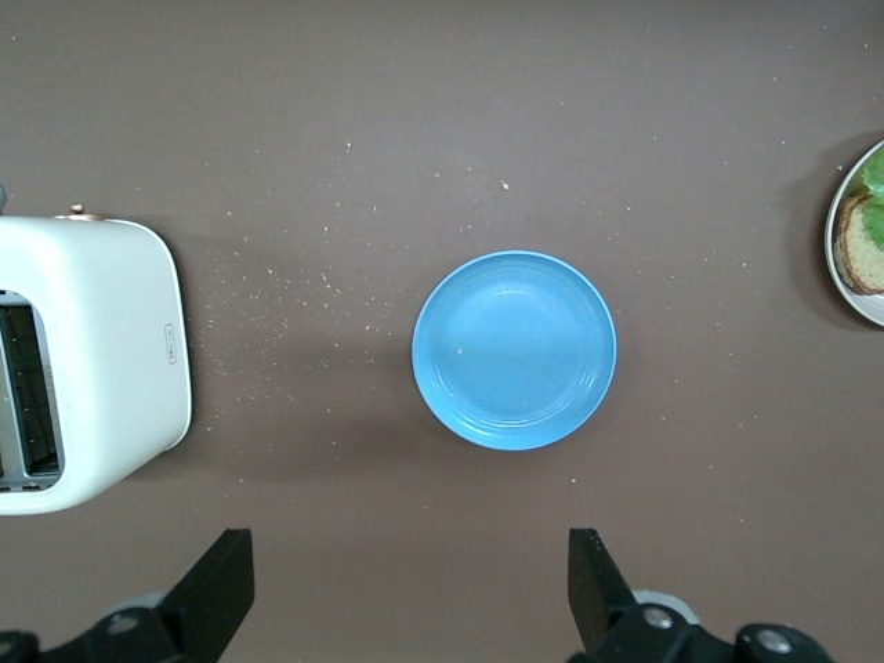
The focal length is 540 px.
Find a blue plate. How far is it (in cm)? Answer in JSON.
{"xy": [514, 348], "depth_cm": 53.7}
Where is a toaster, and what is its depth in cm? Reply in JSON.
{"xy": [98, 359], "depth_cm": 39.6}
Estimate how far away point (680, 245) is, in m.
0.527
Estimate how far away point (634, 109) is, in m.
0.505
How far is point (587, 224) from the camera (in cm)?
52.3
